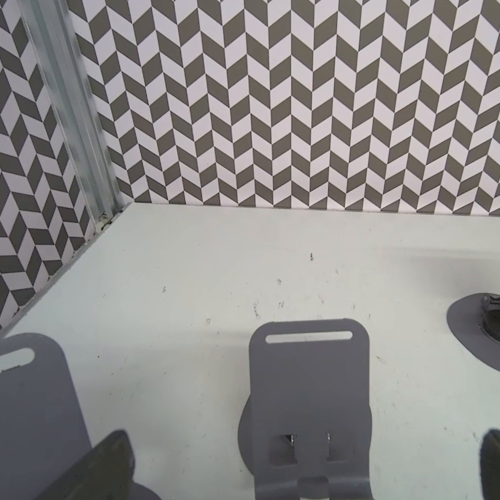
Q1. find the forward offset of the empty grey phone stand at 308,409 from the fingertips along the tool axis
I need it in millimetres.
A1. 61 millimetres

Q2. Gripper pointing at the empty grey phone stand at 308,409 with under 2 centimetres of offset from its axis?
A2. No

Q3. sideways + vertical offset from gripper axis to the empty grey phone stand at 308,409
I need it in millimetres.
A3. 7 millimetres right, then 60 millimetres down

